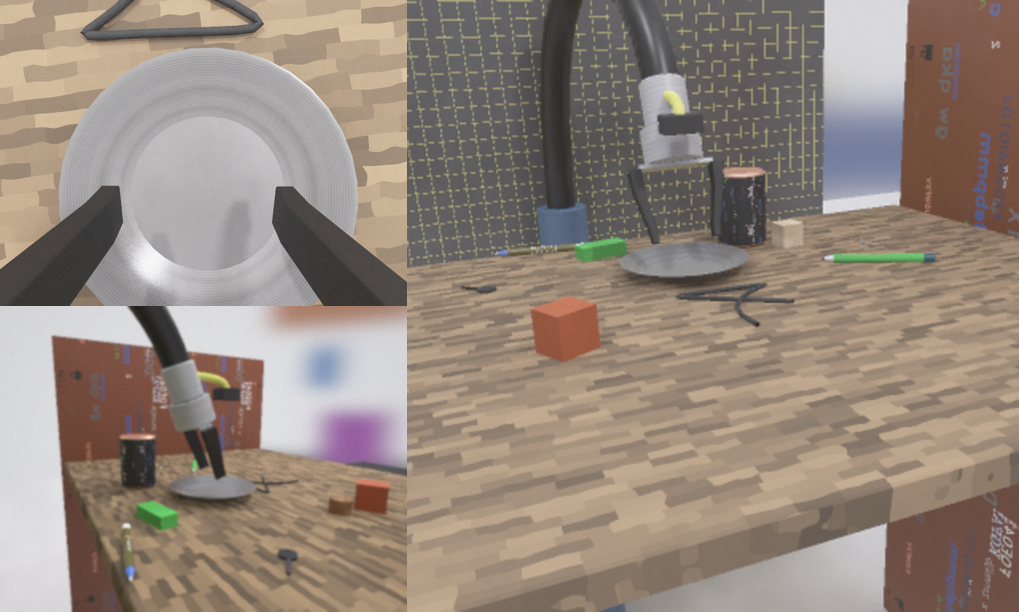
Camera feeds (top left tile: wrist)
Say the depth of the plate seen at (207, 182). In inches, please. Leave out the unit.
6.9

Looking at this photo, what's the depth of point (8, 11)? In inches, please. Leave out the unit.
7.2

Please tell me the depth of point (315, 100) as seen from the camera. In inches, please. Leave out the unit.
6.3

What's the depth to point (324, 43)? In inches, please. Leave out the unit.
7.1

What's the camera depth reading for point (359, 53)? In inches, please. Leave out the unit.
7.0

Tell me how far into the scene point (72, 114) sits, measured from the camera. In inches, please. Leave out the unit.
7.2

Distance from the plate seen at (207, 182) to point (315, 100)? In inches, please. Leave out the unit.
3.1

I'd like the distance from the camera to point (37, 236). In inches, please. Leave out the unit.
7.2

